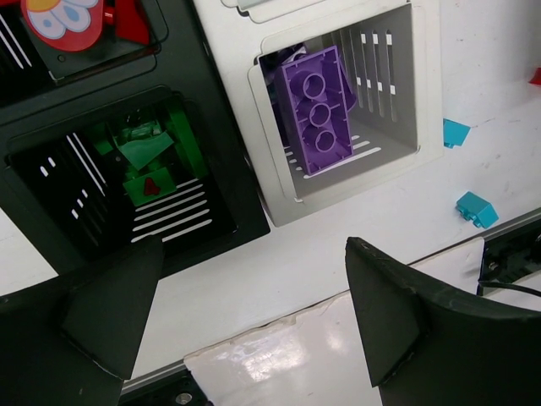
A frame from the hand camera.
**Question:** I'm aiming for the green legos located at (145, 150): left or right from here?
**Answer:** left

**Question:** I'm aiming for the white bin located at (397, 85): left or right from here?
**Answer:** right

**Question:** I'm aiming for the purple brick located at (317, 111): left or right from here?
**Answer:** right

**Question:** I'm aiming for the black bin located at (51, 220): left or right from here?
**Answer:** left

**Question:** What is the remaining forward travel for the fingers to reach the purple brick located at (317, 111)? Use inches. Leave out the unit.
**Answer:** 3.1

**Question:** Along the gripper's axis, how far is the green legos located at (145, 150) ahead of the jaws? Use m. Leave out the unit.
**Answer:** 0.086

